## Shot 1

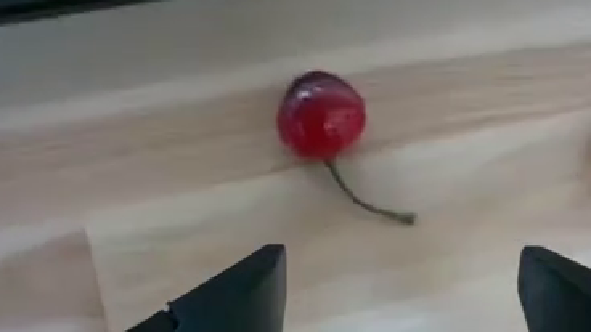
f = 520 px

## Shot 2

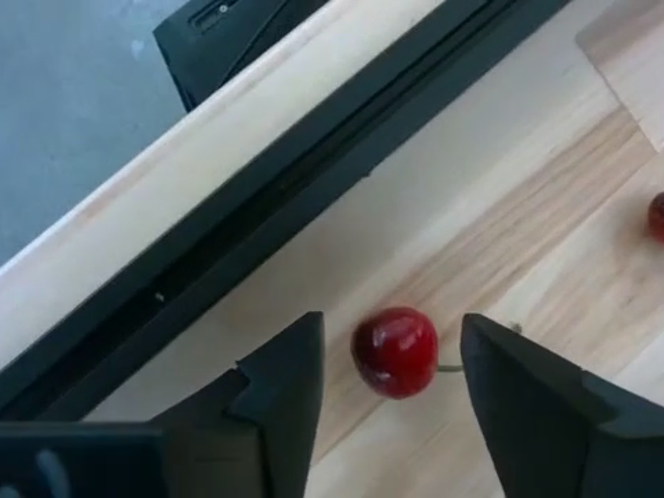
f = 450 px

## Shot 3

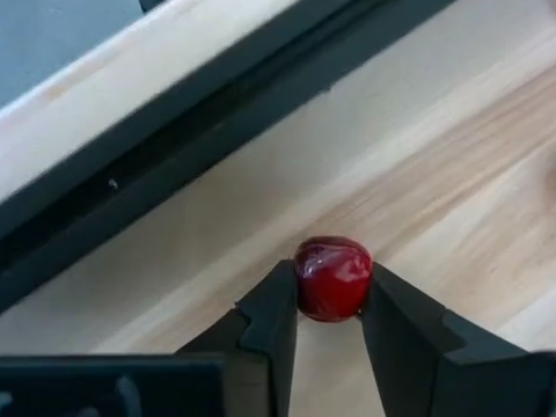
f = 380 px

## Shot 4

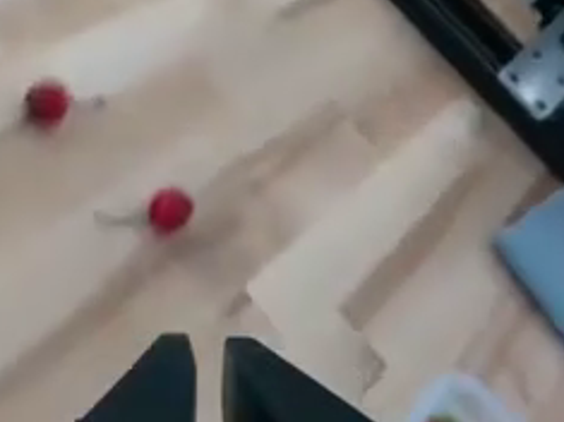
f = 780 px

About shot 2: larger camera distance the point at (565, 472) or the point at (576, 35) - the point at (576, 35)
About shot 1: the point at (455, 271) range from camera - 0.151m
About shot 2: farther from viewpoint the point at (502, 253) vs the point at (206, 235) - the point at (502, 253)
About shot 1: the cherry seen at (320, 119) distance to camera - 0.134m
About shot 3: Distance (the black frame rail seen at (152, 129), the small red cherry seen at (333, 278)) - 0.056m
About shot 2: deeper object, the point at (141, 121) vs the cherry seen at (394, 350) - the point at (141, 121)
